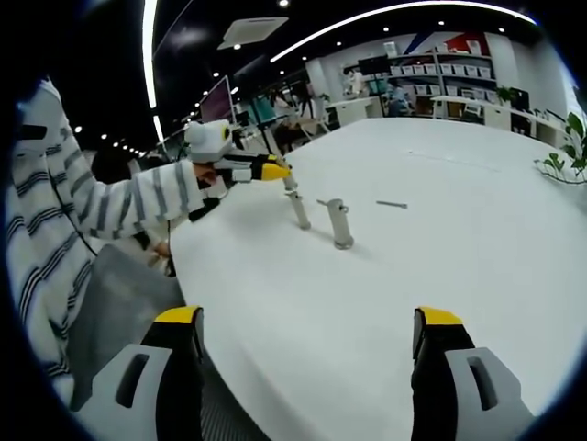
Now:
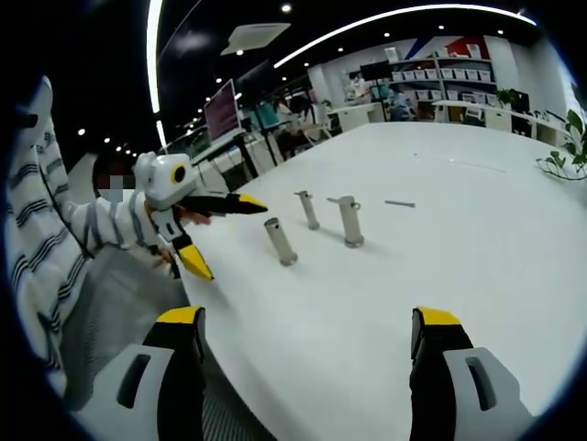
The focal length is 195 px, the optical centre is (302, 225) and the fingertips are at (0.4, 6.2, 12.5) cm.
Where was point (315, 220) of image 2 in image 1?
[306, 220]
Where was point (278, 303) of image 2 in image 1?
[269, 304]
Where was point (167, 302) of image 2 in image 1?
[163, 301]
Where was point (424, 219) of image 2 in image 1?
[417, 220]
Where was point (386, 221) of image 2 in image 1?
[377, 222]
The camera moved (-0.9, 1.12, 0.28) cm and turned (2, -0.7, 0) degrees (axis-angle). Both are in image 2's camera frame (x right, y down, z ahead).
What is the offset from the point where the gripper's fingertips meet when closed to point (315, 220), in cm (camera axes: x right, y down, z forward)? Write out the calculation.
In image 1: (306, 220)
Lens distortion: small
Without the rotation = (306, 220) rotated by (-2, 0.7, 0) degrees = (308, 227)
Shift in x = 308 - 315 = -7 px, too small to triangulate
Depth: about 30.1 cm
Right of the camera: about 1.9 cm
Down from the camera: about -0.6 cm
From the fingertips = (right, down, depth) - fingertips = (1.9, -0.6, 30.1) - (0.4, 6.2, 12.5) = (1.5, -6.8, 17.6) cm
Would closing now pinch that exact spot? no
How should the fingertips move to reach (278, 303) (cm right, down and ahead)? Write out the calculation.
In image 1: (269, 304)
Lens distortion: small
Without the rotation = (269, 304) rotated by (-2, 0.7, 0) degrees = (271, 312)
Shift in y = 312 - 303 = 9 px, too small to triangulate
Depth: about 20.9 cm
Right of the camera: about -2.7 cm
Down from the camera: about 8.9 cm
From the fingertips = (right, down, depth) - fingertips = (-2.7, 8.9, 20.9) - (0.4, 6.2, 12.5) = (-3.1, 2.7, 8.4) cm
Would closing now pinch that exact spot? no
